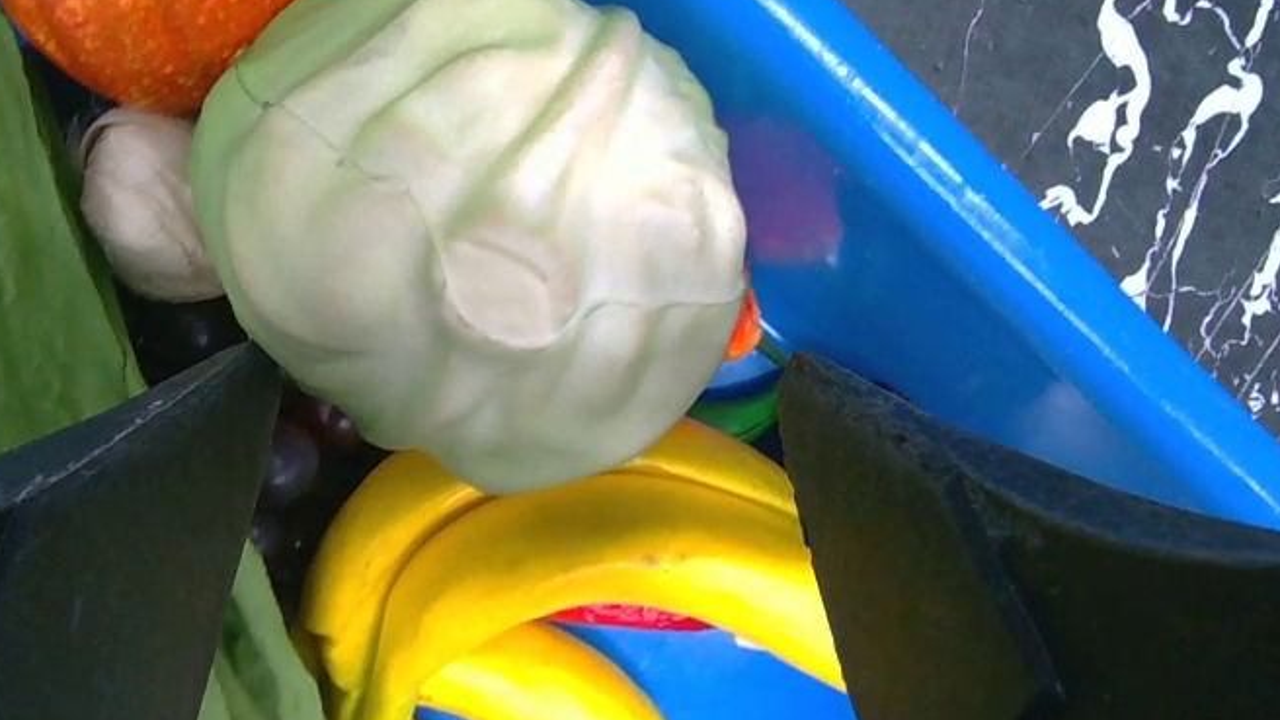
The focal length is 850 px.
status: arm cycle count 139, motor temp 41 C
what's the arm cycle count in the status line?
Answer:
The arm cycle count is 139.
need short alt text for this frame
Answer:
Gripper over produce in blue container
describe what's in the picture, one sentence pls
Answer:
Two dark gripper fingers reach into a blue container holding a pale green cabbage, yellow bananas and other produce that may be fake.
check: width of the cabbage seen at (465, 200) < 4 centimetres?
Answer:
no
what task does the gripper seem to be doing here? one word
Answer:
Picking
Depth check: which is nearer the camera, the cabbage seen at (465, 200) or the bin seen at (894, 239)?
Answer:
cabbage
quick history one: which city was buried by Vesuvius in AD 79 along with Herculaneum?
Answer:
Pompeii
